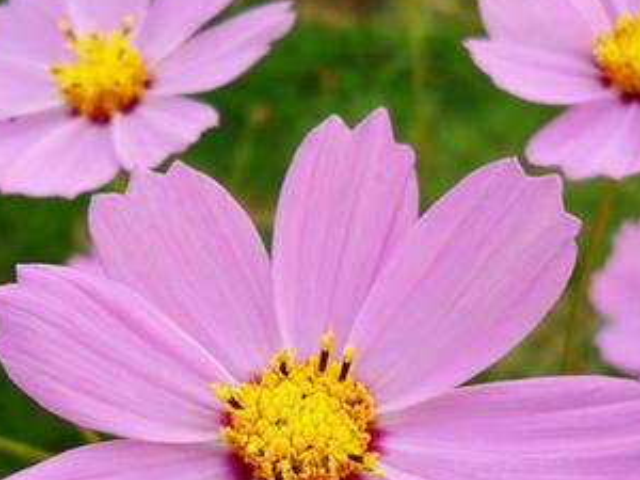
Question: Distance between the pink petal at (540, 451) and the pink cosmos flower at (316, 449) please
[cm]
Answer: 2.4 cm

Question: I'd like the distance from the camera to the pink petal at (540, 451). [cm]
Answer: 15.6 cm

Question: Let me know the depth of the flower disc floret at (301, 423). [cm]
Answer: 16.6 cm

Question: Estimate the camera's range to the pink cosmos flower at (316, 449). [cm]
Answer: 16.5 cm

